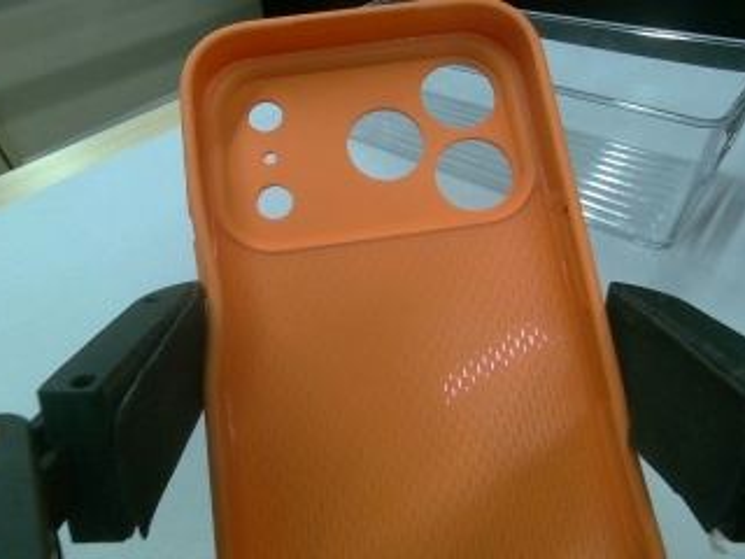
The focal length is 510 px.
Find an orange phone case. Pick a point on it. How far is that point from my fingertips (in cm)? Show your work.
Where the fingertips would meet: pixel (397, 313), depth ≈ 11.4 cm
Orange phone case: pixel (417, 422), depth ≈ 8.9 cm
Ahead = object depth − fingertip depth = 8.9 − 11.4 = -2.5 cm
Right of the fingertips ≈ 0.2 cm
Down from the fingertips ≈ 1.8 cm
Distance = √(ahead² + right² + down²) = √((-2.5)² + 0.2² + 1.8²) = 3.1 cm
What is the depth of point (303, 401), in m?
0.09
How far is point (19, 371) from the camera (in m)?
0.24
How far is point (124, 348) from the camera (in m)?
0.07
